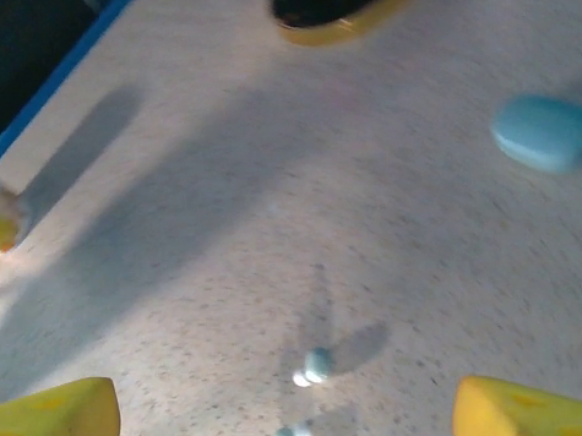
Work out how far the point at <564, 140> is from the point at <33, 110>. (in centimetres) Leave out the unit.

68.7

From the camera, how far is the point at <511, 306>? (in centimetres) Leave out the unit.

27.6

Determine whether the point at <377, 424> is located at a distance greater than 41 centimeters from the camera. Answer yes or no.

No.

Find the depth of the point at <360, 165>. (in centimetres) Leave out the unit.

37.3

